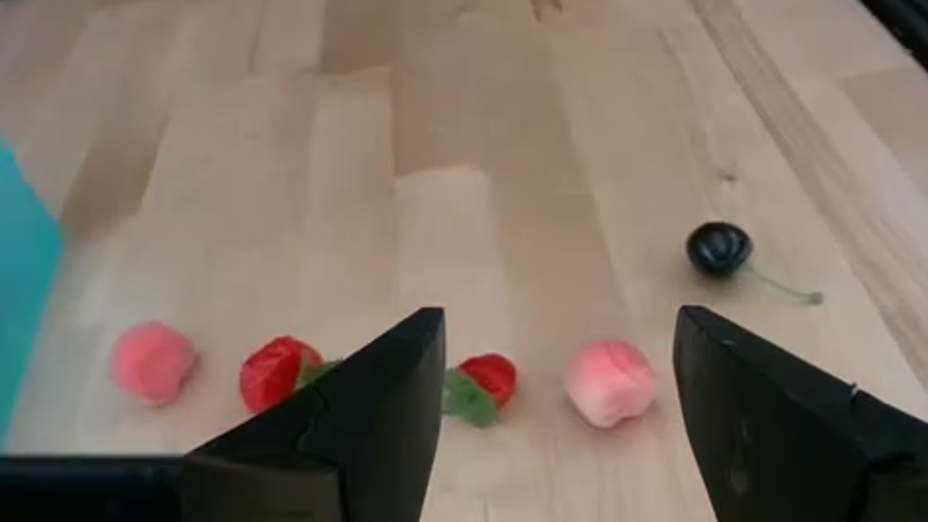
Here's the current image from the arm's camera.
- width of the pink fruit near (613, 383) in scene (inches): 1.2
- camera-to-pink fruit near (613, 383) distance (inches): 8.4
